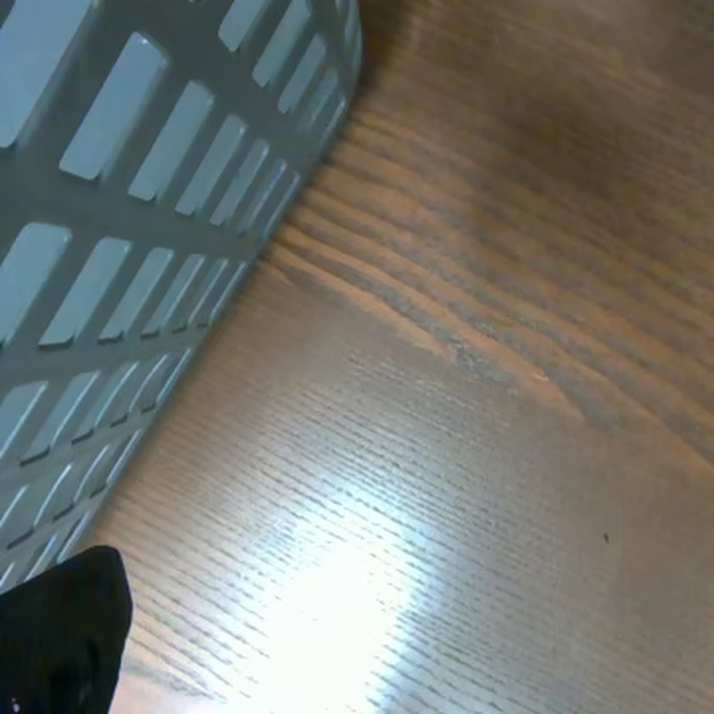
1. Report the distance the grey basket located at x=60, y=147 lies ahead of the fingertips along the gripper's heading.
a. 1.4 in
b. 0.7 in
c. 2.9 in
a
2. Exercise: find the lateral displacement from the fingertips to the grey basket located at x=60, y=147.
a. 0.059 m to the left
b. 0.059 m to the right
a
